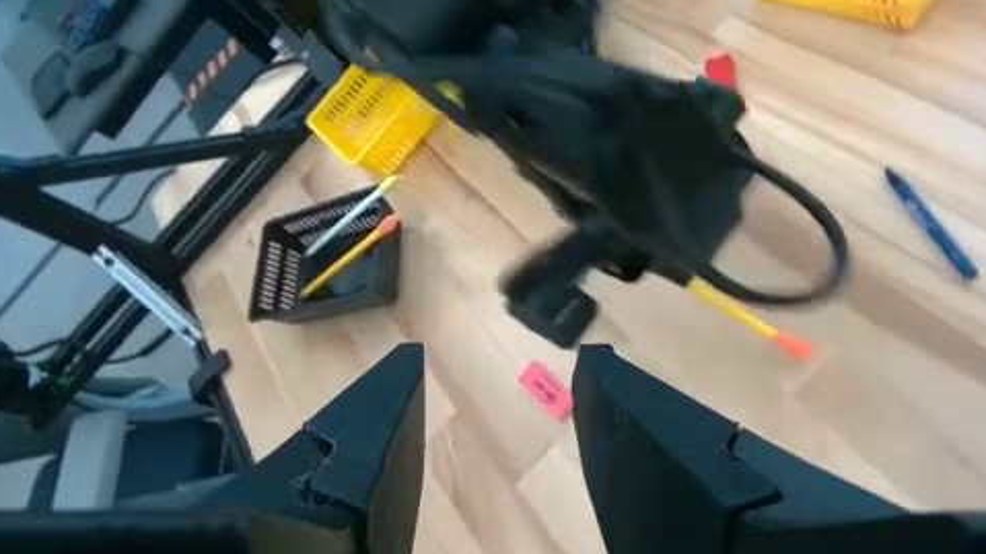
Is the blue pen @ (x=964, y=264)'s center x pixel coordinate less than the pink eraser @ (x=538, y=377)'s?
No.

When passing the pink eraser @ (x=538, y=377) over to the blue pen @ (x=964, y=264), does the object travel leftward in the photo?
No.

